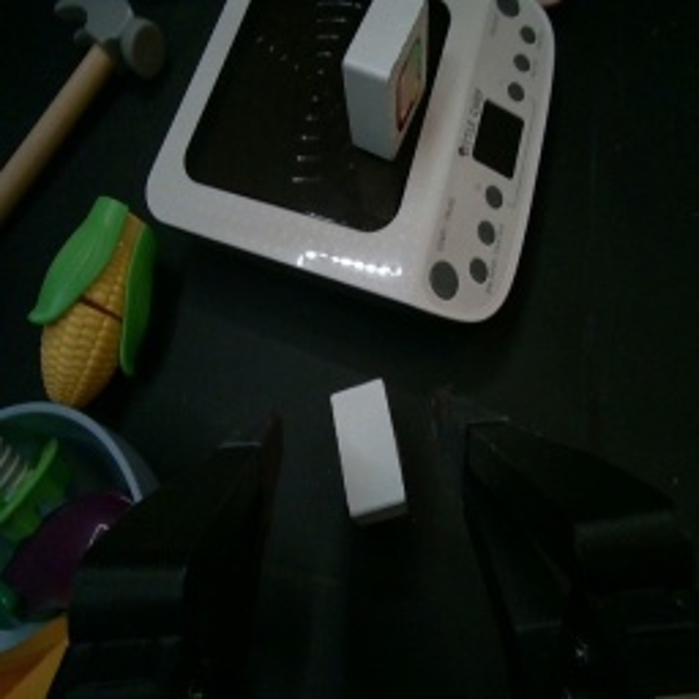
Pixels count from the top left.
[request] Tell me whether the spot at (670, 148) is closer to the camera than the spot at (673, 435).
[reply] no
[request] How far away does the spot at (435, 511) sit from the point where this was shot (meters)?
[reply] 0.176m
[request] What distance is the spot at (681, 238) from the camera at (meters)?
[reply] 0.191m
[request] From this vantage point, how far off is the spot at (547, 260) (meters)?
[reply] 0.198m
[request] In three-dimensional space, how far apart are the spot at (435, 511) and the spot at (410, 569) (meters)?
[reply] 0.020m
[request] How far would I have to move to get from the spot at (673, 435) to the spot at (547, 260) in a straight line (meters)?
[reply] 0.074m
